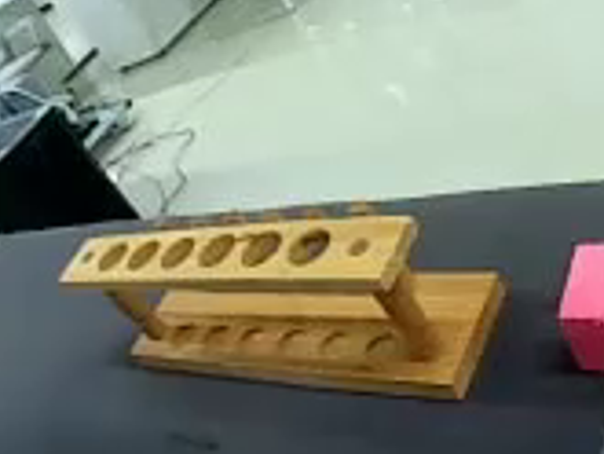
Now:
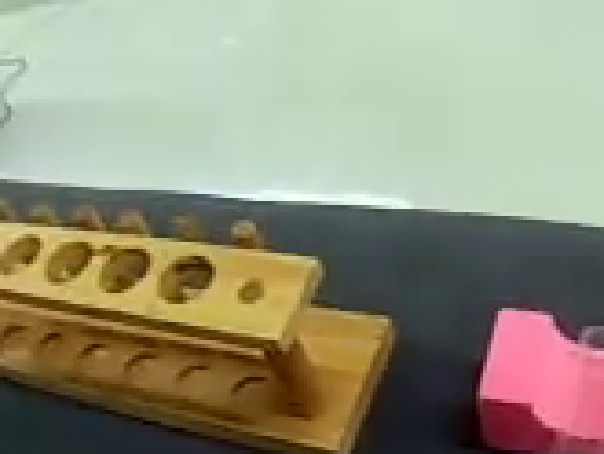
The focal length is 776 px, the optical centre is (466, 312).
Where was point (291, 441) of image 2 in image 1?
[413, 381]
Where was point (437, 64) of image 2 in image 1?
[590, 82]
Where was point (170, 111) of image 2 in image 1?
[340, 160]
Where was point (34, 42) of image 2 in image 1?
[199, 112]
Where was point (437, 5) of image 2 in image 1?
[583, 26]
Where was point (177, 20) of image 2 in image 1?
[336, 74]
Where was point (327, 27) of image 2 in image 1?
[481, 62]
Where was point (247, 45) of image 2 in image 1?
[406, 89]
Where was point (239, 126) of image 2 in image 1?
[408, 165]
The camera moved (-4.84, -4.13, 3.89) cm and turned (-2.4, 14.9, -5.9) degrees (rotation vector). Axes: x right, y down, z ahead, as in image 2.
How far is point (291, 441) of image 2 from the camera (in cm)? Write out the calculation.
In image 1: (413, 381)
Lens distortion: small
Without the rotation = (413, 381) rotated by (2.4, -14.9, 5.9) degrees = (197, 334)
Parallax in y = 334 - 441 = -107 px
Pixels from centre = 334 - 312 = 22 px
Depth = (focal length · move down - pixels from centre · move ahead) / parallax = (776 · (-4.13) - 22 · 3.89) / (-107) = (-3204.88 - 85.58) / (-107) = -3290.46 / (-107) = 30.8 cm
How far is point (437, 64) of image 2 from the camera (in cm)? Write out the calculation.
In image 1: (590, 82)
Lens distortion: too large to triangulate
Estimated depth ≈ 197.3 cm
